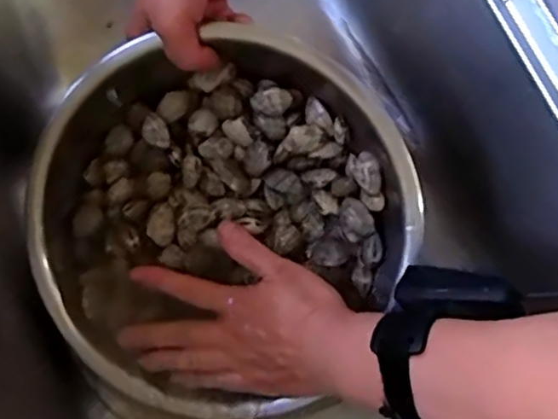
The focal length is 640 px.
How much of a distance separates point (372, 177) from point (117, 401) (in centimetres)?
26.2

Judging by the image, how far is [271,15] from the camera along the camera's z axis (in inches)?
34.19

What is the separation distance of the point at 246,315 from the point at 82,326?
0.13 meters

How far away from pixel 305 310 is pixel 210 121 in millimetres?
154

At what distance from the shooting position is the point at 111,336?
18.91 inches

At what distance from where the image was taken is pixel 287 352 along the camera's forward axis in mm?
431

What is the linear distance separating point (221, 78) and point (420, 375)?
0.25m

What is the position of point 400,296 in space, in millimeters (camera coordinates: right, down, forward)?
(75, 54, 405)

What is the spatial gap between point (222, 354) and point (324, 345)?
3.48 inches

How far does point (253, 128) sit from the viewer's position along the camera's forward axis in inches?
18.80

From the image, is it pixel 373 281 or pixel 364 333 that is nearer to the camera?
pixel 364 333

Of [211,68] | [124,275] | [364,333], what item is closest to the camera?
[364,333]

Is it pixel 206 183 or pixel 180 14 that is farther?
pixel 206 183

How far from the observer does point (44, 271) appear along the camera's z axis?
46.9 centimetres

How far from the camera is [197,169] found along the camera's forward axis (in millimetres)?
475

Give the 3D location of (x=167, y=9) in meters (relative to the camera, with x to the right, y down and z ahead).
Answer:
(-0.071, -0.126, 0.398)

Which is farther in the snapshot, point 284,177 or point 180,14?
point 284,177

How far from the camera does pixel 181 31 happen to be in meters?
0.41

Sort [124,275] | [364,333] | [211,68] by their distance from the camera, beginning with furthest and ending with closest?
[124,275] > [211,68] > [364,333]

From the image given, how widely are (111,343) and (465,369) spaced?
27.4 cm

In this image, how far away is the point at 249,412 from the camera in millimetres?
471

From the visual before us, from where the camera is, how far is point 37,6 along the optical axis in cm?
61.7

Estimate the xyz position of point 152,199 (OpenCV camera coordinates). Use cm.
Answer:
(-9.8, -0.8, 48.4)
